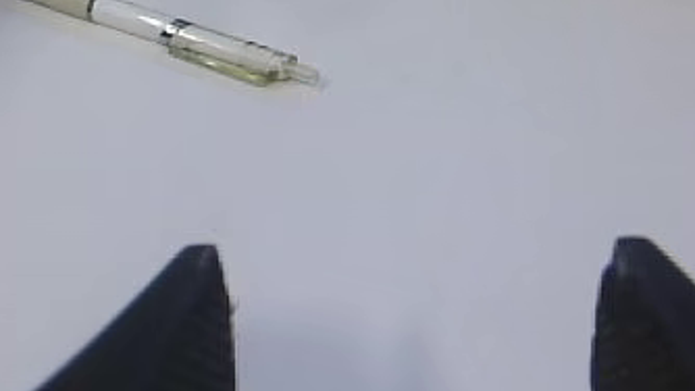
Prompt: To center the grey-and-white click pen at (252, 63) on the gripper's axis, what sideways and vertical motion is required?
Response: 2.2 inches left, 3.7 inches down

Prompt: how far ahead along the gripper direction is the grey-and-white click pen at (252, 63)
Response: approx. 10.3 inches

